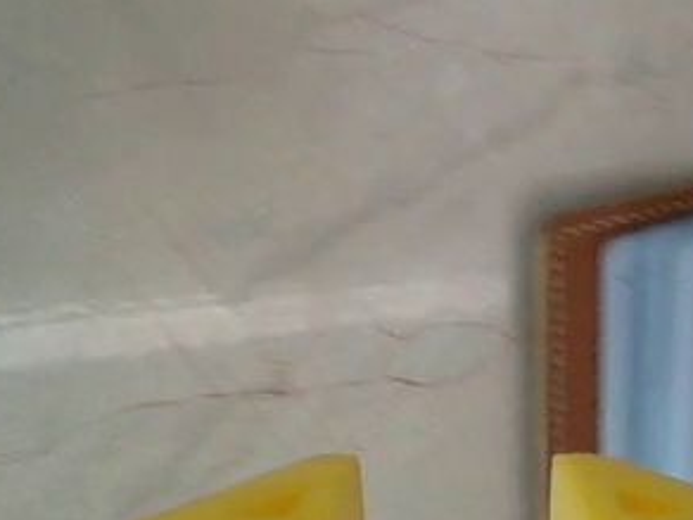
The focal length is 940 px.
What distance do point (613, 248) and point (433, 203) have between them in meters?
0.031

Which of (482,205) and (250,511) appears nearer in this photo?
(250,511)

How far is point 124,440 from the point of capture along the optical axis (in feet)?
0.498

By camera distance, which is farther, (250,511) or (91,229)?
(91,229)

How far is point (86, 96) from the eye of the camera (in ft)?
0.423

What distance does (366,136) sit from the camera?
0.141m

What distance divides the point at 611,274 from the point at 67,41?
0.091 m

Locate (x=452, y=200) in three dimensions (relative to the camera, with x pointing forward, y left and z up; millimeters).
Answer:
(149, -17, 10)

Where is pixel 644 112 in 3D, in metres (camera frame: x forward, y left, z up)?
(0.151, -0.050, 0.025)

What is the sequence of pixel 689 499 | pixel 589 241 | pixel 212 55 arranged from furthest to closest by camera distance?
pixel 589 241, pixel 212 55, pixel 689 499

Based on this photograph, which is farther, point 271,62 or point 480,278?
point 480,278

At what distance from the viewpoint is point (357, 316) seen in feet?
0.501

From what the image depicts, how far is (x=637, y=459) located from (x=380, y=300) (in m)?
0.056

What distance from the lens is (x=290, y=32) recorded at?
13.2 centimetres

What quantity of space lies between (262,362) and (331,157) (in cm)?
3.5

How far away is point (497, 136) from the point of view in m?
0.146

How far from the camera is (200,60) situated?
13.0 centimetres

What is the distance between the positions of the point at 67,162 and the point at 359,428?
6.5 cm

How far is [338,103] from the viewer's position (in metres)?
0.138

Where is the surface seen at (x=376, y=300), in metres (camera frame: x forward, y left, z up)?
(0.153, -0.005, -0.006)

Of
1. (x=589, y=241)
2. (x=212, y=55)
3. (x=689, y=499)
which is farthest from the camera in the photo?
(x=589, y=241)

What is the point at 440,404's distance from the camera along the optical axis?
16.4 cm
